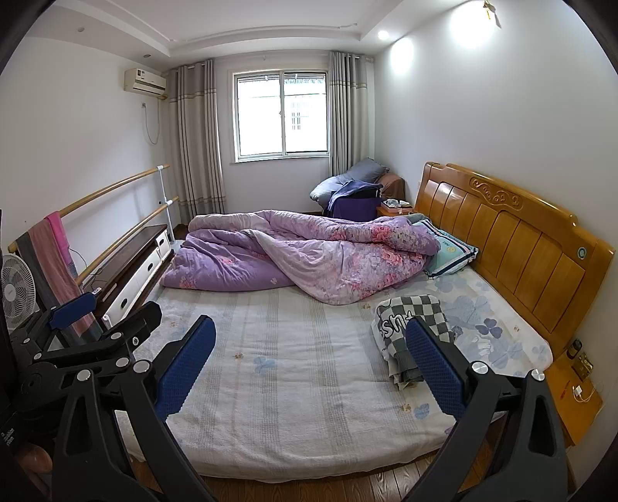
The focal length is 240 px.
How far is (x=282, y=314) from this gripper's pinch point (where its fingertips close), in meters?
0.992

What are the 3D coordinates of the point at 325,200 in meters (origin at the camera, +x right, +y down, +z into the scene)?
(0.242, -0.663, 2.968)

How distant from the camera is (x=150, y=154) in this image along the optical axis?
8.710 ft

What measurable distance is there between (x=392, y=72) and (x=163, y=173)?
3.634 meters

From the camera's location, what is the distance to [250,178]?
11.491 feet

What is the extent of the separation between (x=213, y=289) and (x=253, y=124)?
9.966ft

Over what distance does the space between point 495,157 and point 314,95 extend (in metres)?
2.968

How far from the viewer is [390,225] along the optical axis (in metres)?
1.282

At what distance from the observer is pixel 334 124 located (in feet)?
10.535

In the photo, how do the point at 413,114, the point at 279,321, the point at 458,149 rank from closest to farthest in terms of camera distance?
the point at 279,321 → the point at 458,149 → the point at 413,114

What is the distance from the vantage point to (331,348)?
2.890 feet

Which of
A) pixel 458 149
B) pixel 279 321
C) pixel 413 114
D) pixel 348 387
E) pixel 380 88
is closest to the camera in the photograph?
pixel 348 387

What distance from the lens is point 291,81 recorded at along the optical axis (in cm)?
303.4

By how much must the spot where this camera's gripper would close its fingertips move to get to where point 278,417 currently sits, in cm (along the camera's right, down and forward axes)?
(-9.1, 49.7, 48.9)

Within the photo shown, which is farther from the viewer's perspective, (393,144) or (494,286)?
(393,144)

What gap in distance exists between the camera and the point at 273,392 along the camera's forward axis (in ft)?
2.319

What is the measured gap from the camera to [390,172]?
9.716 feet

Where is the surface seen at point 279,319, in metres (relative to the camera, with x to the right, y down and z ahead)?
(-0.124, 0.311, 1.041)

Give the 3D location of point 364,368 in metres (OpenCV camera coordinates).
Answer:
(0.218, 0.435, 0.785)

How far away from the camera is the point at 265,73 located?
293.3cm

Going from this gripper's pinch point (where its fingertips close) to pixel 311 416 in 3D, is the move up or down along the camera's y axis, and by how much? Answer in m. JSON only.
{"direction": "down", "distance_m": 0.492}

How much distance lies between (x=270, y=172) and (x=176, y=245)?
5.855 ft

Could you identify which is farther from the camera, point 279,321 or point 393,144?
point 393,144

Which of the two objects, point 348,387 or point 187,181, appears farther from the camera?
point 187,181

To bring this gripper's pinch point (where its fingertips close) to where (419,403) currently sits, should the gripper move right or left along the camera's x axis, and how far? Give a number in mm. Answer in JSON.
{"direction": "right", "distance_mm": 386}

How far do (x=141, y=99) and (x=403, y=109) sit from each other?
3.519 metres

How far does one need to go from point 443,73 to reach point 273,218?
2.122 metres
